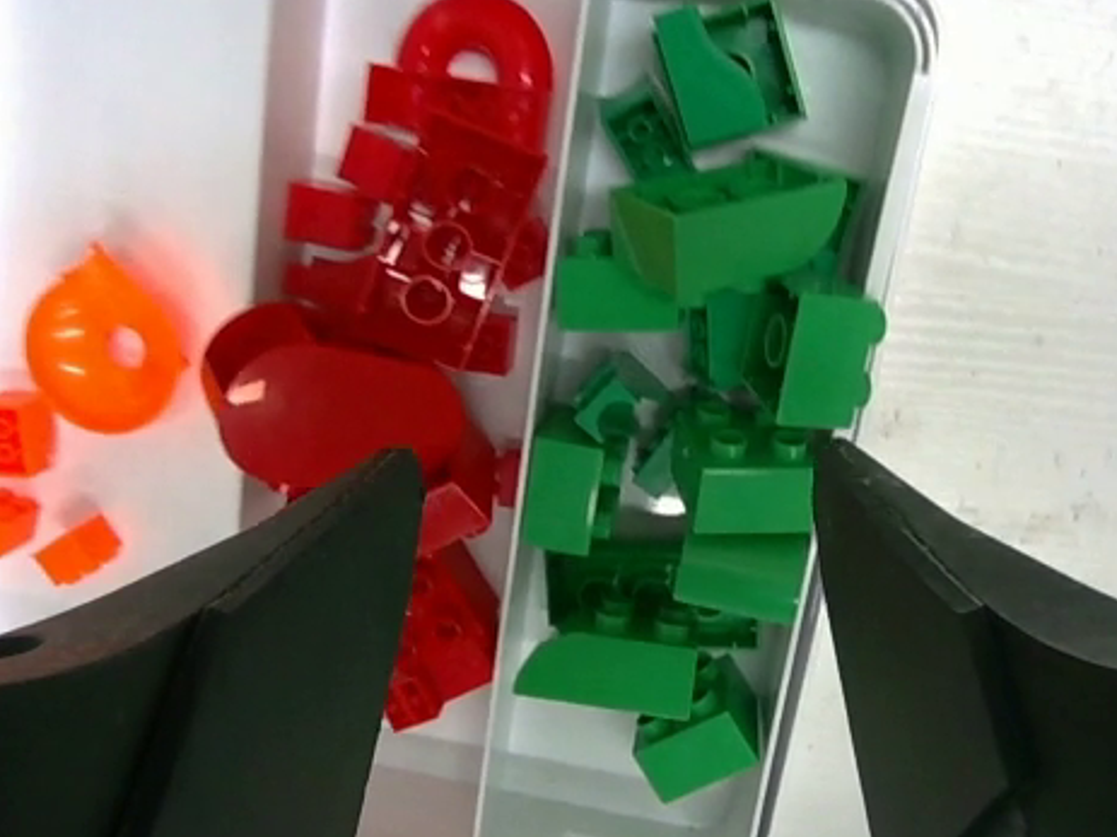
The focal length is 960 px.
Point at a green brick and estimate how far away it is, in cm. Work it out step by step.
Position in the image: (749, 575)
Edge pixels: (682, 561), (804, 581)
Apparent size = √((804 − 682)² + (581 − 561)²) = 124 px
Real size ≈ 3.1 cm
Depth = focal length × real size / apparent size = 960 × 3.1 / 124 = 24.0 cm
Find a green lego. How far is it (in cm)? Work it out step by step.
Position in the image: (688, 756)
Edge pixels: (635, 752), (757, 699)
Apparent size = √((757 − 635)² + (752 − 699)²) = 133 px
Real size ≈ 3.8 cm
Depth = focal length × real size / apparent size = 960 × 3.8 / 133 = 27.4 cm
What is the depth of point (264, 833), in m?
0.09
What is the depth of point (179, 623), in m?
0.08
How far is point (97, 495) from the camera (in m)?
0.30
